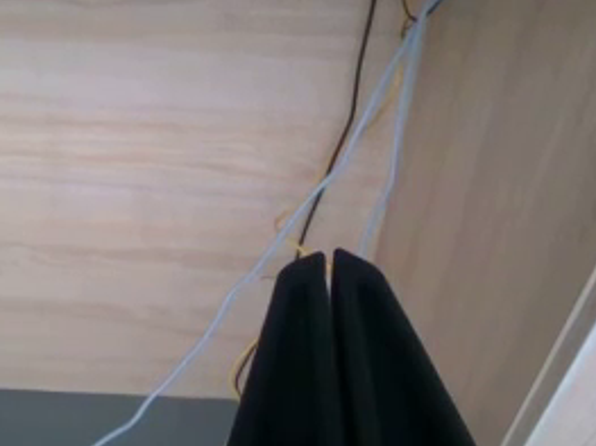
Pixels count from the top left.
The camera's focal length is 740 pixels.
further back: pixel column 567, row 270 or pixel column 320, row 41 = pixel column 320, row 41
pixel column 62, row 277 depth (from camera) = 1.006 m
closest to lens, pixel column 114, row 161 or pixel column 168, row 354 = pixel column 114, row 161
pixel column 3, row 333 observed depth = 1.076 m
viewer distance to pixel column 116, row 426 = 1.118 m
